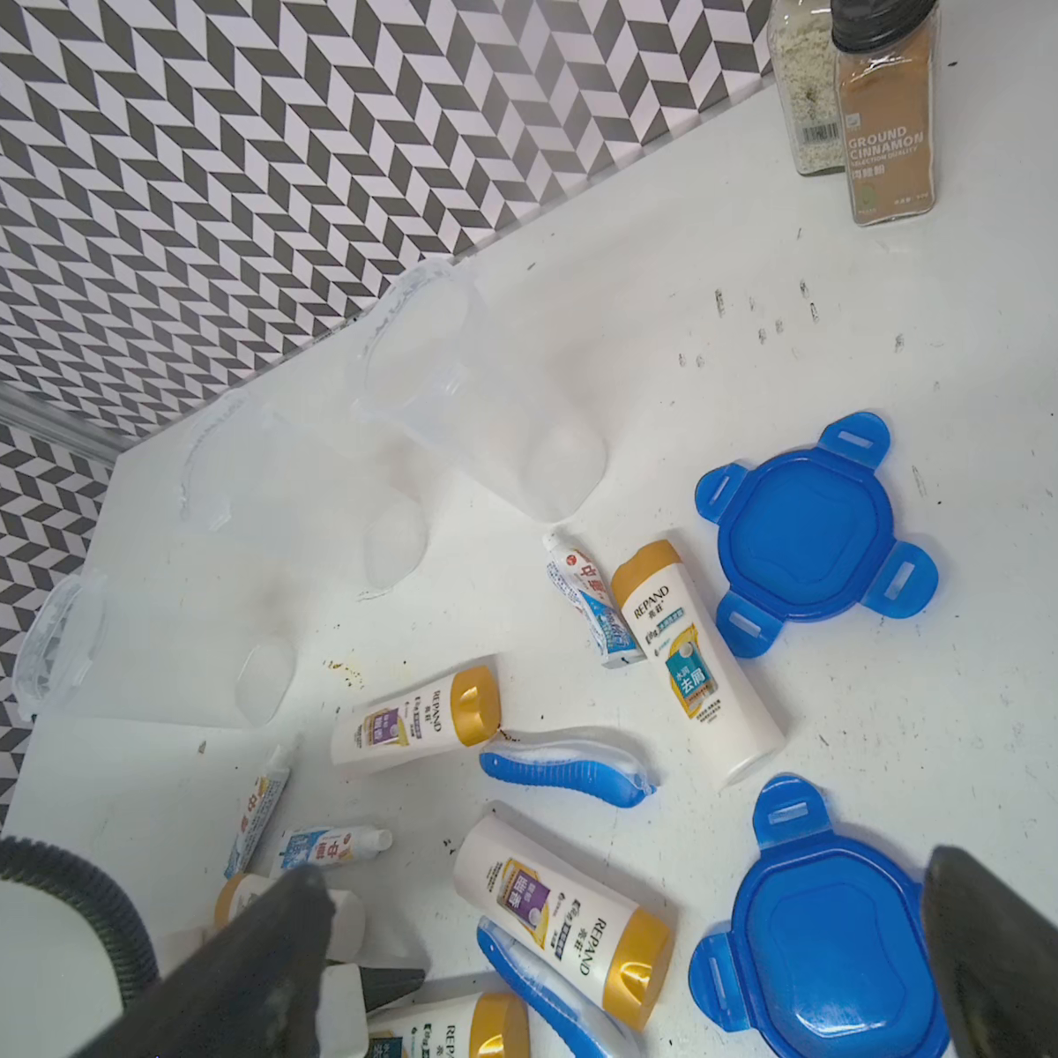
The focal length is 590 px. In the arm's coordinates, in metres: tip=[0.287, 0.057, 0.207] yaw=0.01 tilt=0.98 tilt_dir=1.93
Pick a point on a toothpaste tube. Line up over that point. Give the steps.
Toothpaste tube: pixel (591, 597)
Going straight down, the gripper lands at: (799, 865)
Error right in the picture ≈ -0.093 m
Error up in the picture ≈ 0.123 m
Picture right, in the arm's axes = (cos(yaw), sin(yaw)) = (cos(0.01), sin(0.01)) = (1.000, 0.010)
Picture up, in the arm's axes = (-sin(yaw), cos(yaw)) = (-0.010, 1.000)
Move = error right * picture right + error up * picture up = -0.093 * (1.000, 0.010) + 0.123 * (-0.010, 1.000) = (-0.094, 0.122) m
Target = tip + move = (0.287, 0.057) + (-0.094, 0.122) = (0.193, 0.179) m
Length of the move = sqrt((-0.094)^2 + 0.122^2) = 0.154 m
Lined up before moving (within 0.02 m)? 0.154 >= 0.02, so no
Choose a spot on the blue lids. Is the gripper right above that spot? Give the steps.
Blue lids: pixel (811, 531)
Going straight down, the gripper lands at: (799, 865)
Error right in the picture ≈ 0.025 m
Error up in the picture ≈ 0.140 m
Picture right, in the arm's axes = (cos(yaw), sin(yaw)) = (cos(0.01), sin(0.01)) = (1.000, 0.010)
Picture up, in the arm's axes = (-sin(yaw), cos(yaw)) = (-0.010, 1.000)
Move = error right * picture right + error up * picture up = 0.025 * (1.000, 0.010) + 0.140 * (-0.010, 1.000) = (0.024, 0.140) m
Target = tip + move = (0.287, 0.057) + (0.024, 0.140) = (0.311, 0.197) m
Length of the move = sqrt(0.024^2 + 0.140^2) = 0.142 m
Lined up (within 0.02 m)? 0.142 >= 0.02, so no
